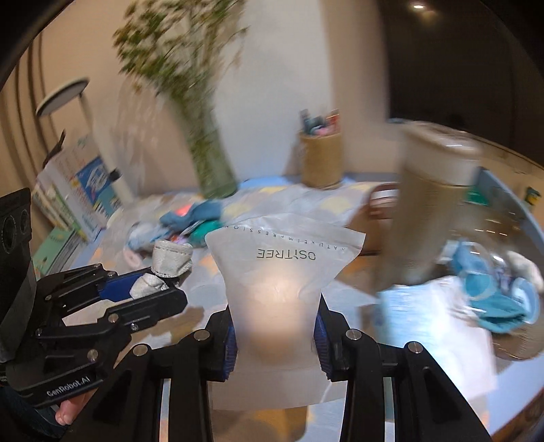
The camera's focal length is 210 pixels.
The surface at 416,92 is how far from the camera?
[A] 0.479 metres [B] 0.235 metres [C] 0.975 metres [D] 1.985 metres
B
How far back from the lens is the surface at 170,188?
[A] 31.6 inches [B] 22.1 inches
B
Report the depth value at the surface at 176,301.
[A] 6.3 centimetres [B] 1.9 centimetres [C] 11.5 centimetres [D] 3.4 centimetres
C
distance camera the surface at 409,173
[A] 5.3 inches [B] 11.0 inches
A
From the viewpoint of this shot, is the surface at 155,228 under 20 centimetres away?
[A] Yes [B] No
B
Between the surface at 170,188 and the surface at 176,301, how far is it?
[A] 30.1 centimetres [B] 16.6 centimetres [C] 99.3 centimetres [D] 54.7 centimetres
D
